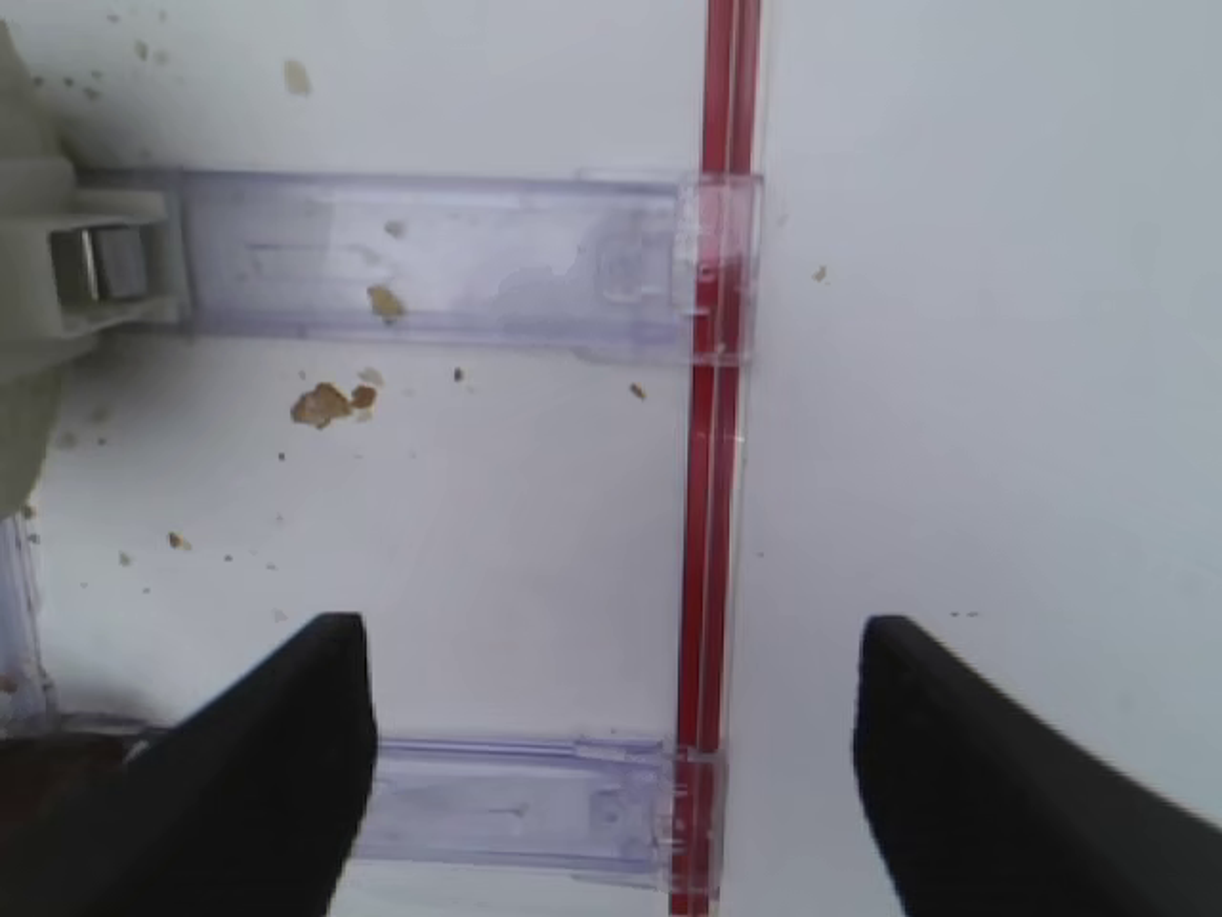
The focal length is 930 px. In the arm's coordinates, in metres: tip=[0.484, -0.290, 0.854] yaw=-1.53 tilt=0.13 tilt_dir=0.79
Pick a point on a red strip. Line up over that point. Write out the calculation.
Red strip: at (720, 383)
Spot straight below the gripper: (649, 470)
Offset right in the image ≈ 0.015 m
Offset up in the image ≈ 0.020 m
Image right, in the arm's axes = (cos(yaw), sin(yaw)) = (cos(-1.53), sin(-1.53)) = (0.041, -0.999)
Image up, in the arm's axes = (-sin(yaw), cos(yaw)) = (0.999, 0.041)
Move = offset right * image right + offset up * image up = 0.015 * (0.041, -0.999) + 0.020 * (0.999, 0.041) = (0.021, -0.014) m
Goal = tip + move = (0.484, -0.290) + (0.021, -0.014) = (0.505, -0.304) m
Distance to move = sqrt(0.021^2 + (-0.014)^2) = 0.025 m
Already lined up (within 0.02 m)? 0.025 >= 0.02, so no
